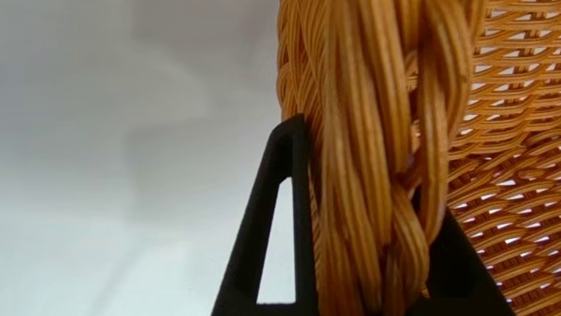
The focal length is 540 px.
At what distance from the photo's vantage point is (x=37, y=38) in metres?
0.18

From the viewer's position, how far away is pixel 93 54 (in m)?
0.19

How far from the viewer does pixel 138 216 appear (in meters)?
0.24

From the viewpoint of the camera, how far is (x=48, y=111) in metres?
0.19

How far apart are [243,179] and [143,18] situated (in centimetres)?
9.9

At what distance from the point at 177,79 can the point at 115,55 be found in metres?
0.03

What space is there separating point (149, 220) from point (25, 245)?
52 millimetres

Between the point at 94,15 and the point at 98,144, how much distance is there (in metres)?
0.05

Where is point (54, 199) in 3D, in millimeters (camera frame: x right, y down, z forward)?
(-89, 16, 215)

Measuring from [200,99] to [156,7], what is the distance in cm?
4.5

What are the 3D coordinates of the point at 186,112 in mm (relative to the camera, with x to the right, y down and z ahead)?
(-39, -19, 227)

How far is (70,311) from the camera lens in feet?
0.83

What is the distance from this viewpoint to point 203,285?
0.970 feet

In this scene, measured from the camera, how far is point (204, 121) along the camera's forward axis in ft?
0.77

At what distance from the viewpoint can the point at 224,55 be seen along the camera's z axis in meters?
0.22

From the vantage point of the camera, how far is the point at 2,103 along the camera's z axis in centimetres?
18.4

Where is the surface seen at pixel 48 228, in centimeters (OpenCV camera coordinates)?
(-9.4, 2.9, 22.2)

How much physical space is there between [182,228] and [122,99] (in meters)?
0.08
